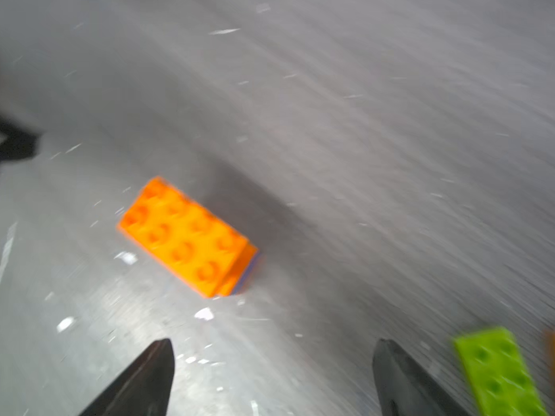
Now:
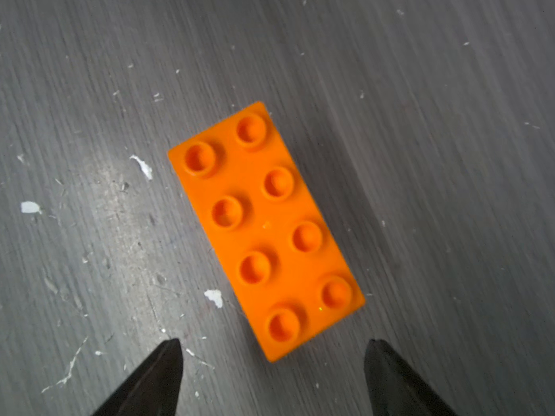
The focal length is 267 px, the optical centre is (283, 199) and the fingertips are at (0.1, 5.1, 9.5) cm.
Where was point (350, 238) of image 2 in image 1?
[274, 226]
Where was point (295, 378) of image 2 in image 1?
[279, 338]
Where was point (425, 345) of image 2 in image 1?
[356, 264]
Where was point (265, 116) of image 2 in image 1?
[160, 181]
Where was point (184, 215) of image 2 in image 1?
[163, 273]
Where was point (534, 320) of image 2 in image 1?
[421, 207]
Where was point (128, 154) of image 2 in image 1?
[114, 255]
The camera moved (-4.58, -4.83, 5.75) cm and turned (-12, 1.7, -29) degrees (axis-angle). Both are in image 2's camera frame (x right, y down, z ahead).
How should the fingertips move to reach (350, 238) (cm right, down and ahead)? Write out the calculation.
Same point in image 1: (274, 226)
Lens distortion: small
Without the rotation = (274, 226) rotated by (12, -1.7, 29) degrees = (268, 162)
Parallax in x = 268 - 350 = -82 px
Pixels from centre = 268 - 283 = -15 px
Depth = (focal length * move right - pixels from centre * move ahead) / parallax = (267 * (-4.58) - (-15) * 5.75) / (-82) = (-1222.86 - (-86.25)) / (-82) = -1136.61 / (-82) = 13.9 cm
Right of the camera = (x - centre x) * depth / focal length = (350 - 283) * 13.9 / 267 = 3.5 cm
Down from the camera = (y - centre y) * depth / focal length = (238 - 199) * 13.9 / 267 = 2.0 cm
Offset = (right, down, depth) - fingertips = (3.5, 2.0, 13.9) - (0.1, 5.1, 9.5) = (3.4, -3.1, 4.4) cm
Would closing now pinch that exact spot? no
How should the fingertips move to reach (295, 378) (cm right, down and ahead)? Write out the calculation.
Same point in image 1: (279, 338)
Lens distortion: small
Without the rotation = (279, 338) rotated by (12, -1.7, 29) degrees = (223, 256)
Parallax in y = 256 - 378 = -122 px
Pixels from centre = 256 - 199 = 57 px
Depth = (focal length * move down - pixels from centre * move ahead) / parallax = (267 * (-4.83) - 57 * 5.75) / (-122) = (-1289.61 - 327.75) / (-122) = -1617.36 / (-122) = 13.3 cm
Right of the camera ≈ 0.6 cm
Down from the camera ≈ 8.3 cm
Offset = (right, down, depth) - fingertips = (0.6, 8.3, 13.3) - (0.1, 5.1, 9.5) = (0.5, 3.2, 3.8) cm
Would closing now pinch that exact spot? no
